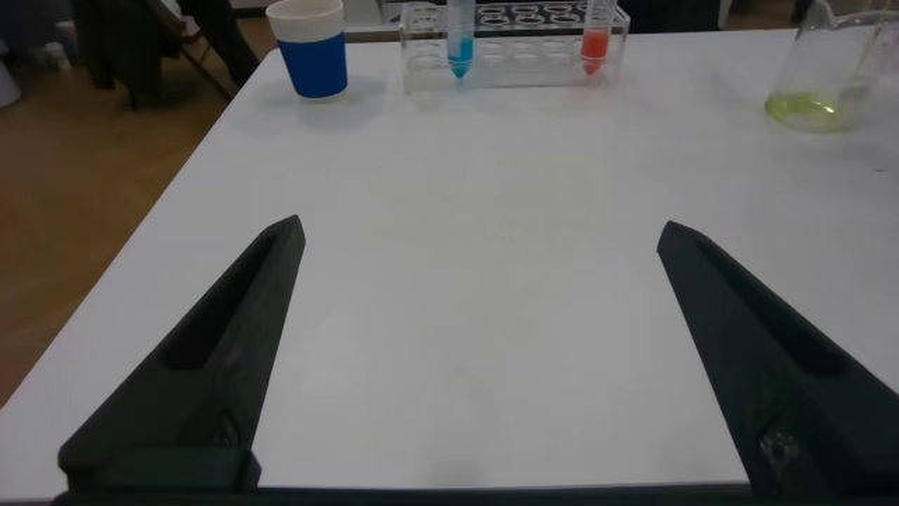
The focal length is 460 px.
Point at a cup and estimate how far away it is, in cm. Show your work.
Pixel: (306, 20)
Edges: (282, 50), (345, 47)
Size in pixels = √((345 - 282)² + (50 - 47)²) = 63 px
Actual size ≈ 6.3 cm
Distance from the camera = focal length × actual size / size in pixels = 460 × 6.3 / 63 = 46.0 cm
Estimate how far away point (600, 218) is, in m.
0.344
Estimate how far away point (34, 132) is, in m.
2.007
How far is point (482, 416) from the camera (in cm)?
23.5
